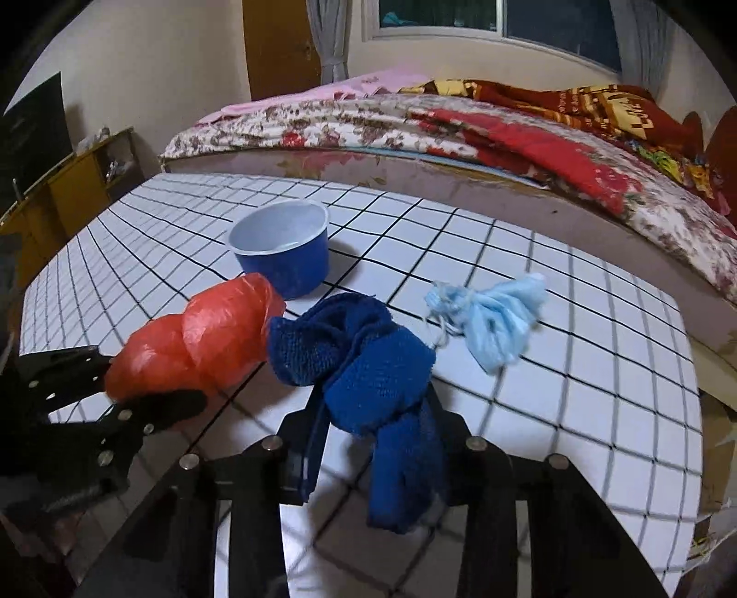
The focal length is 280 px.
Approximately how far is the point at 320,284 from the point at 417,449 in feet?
0.521

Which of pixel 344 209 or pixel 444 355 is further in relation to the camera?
pixel 344 209

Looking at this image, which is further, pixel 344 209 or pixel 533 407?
pixel 344 209

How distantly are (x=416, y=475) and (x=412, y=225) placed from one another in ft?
0.787

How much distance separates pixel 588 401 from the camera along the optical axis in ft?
0.442

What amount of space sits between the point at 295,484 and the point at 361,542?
0.071 metres

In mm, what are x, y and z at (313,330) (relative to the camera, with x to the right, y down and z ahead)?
(-21, 5, 104)

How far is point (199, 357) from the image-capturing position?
113 mm

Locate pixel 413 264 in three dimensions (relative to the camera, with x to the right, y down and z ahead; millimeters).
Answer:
(35, -44, 230)

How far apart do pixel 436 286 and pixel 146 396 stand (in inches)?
6.98

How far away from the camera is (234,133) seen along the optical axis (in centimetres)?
45.7

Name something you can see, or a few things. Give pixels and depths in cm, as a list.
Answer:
- checked tabletop [576,368]: 15.2 cm
- dark blue cloth [364,368]: 9.8 cm
- knotted light blue mask [493,318]: 15.6 cm

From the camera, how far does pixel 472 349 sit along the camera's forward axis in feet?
0.535

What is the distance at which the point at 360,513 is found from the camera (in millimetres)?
111

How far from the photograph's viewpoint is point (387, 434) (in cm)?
9.6

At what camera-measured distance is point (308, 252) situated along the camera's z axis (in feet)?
0.621

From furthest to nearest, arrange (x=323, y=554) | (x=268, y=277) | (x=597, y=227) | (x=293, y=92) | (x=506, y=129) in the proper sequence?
(x=293, y=92) > (x=506, y=129) > (x=597, y=227) > (x=268, y=277) > (x=323, y=554)

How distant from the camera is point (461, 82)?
77.9 centimetres
